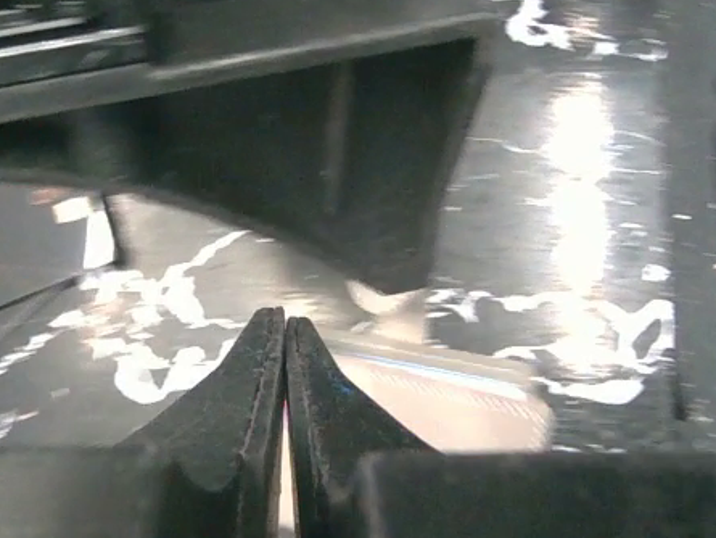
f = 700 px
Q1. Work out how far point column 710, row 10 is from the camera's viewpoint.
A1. 28cm

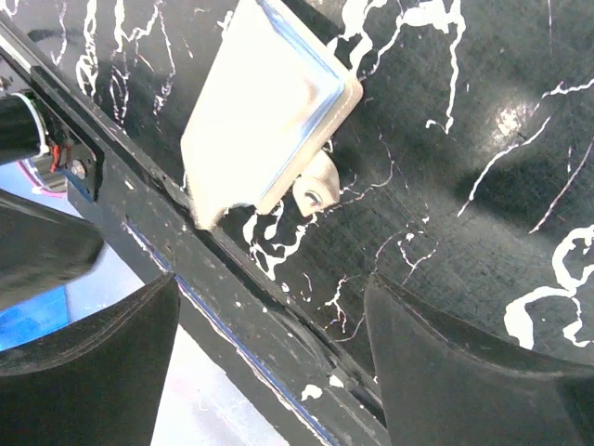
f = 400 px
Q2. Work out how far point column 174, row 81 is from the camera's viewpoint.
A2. 27cm

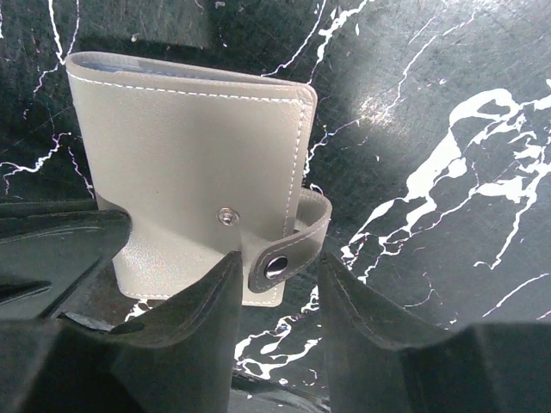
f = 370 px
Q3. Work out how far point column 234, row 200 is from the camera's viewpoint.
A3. 14cm

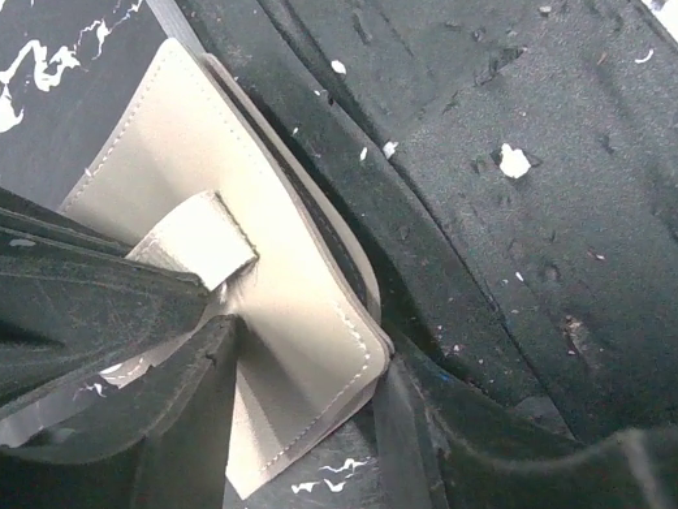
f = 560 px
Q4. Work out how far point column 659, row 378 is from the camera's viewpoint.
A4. 12cm

